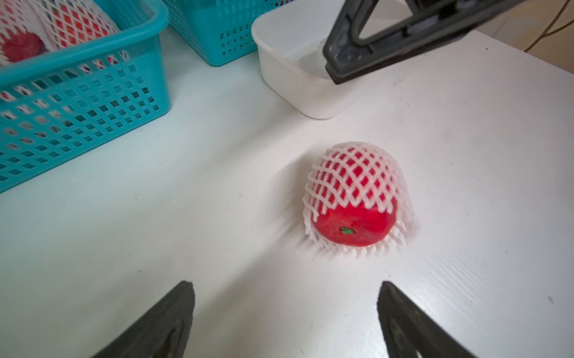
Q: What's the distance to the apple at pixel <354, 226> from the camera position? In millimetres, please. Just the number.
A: 147
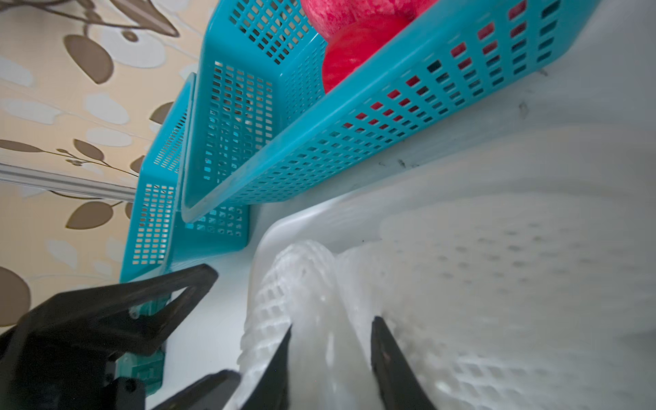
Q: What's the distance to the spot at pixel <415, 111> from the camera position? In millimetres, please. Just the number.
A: 138
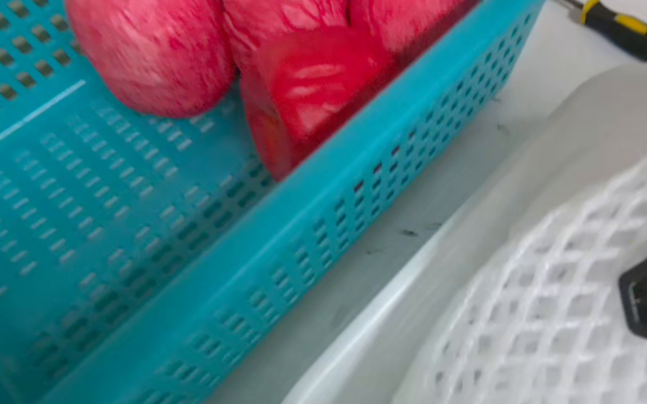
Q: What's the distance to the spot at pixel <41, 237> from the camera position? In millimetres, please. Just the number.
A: 287
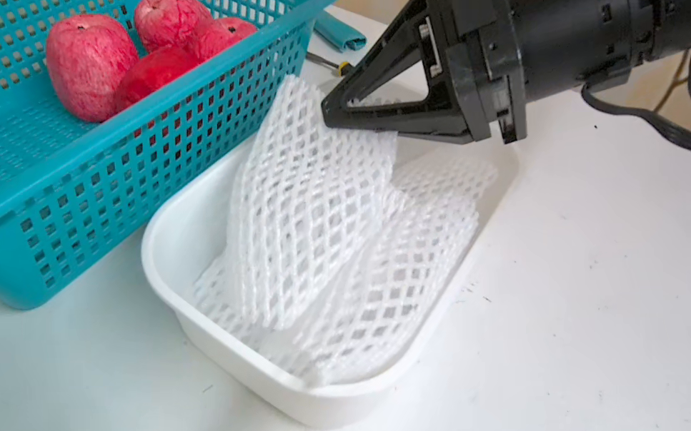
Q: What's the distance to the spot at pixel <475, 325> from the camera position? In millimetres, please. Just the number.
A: 312
